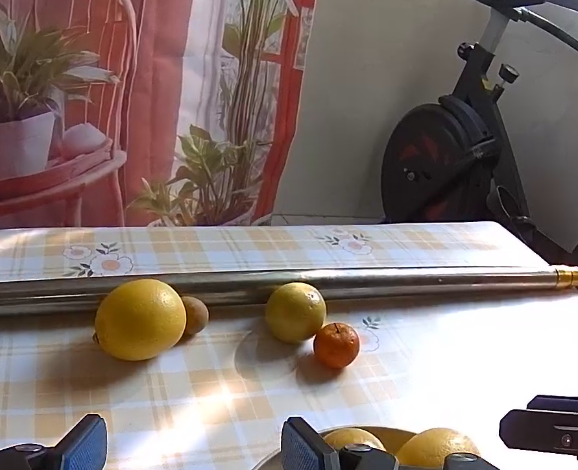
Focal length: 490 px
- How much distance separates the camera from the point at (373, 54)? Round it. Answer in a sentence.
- It's about 1.50 m away.
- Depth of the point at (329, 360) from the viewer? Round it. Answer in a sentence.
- The depth is 0.35 m.
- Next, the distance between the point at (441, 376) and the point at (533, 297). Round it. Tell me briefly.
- Just about 0.24 m.
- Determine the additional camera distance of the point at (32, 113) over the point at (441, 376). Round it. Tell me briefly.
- 0.19 m more distance.
